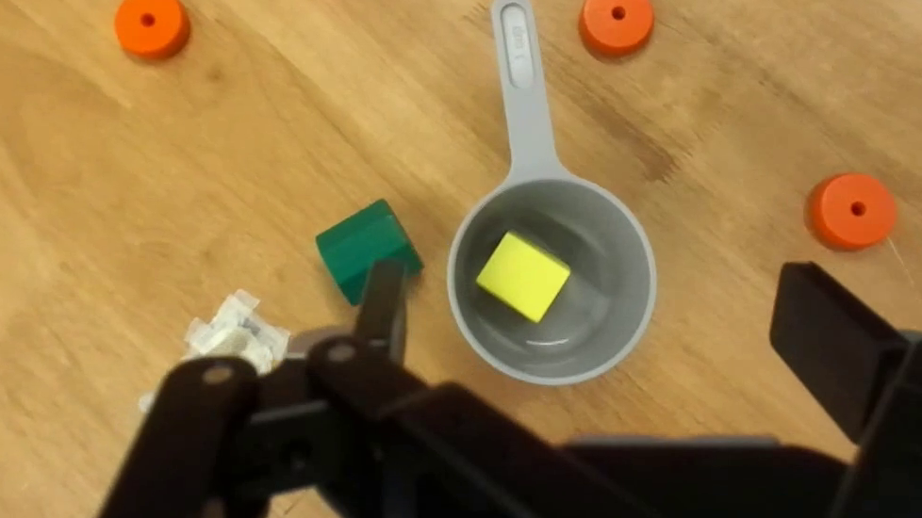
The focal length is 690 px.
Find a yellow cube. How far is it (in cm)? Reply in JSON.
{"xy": [522, 276], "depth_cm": 30.8}
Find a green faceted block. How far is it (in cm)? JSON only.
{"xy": [365, 243], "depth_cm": 30.8}
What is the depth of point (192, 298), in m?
0.343
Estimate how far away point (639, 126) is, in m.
0.350
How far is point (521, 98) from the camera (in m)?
0.294
